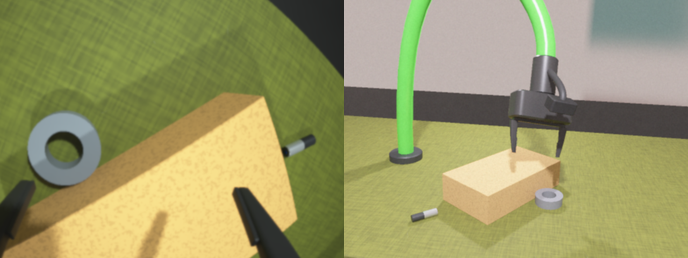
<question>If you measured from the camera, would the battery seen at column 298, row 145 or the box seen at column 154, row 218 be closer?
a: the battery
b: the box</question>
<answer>b</answer>
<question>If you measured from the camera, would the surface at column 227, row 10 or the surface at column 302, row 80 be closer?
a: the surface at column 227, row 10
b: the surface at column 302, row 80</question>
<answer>a</answer>
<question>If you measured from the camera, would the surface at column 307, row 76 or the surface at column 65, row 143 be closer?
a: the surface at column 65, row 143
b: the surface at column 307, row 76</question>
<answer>a</answer>
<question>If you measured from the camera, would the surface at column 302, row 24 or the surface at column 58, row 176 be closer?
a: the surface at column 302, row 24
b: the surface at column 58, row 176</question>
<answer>b</answer>
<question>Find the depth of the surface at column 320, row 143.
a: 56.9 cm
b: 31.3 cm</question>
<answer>b</answer>
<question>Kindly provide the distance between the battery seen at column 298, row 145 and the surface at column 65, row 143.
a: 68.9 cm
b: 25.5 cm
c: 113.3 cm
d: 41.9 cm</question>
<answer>b</answer>
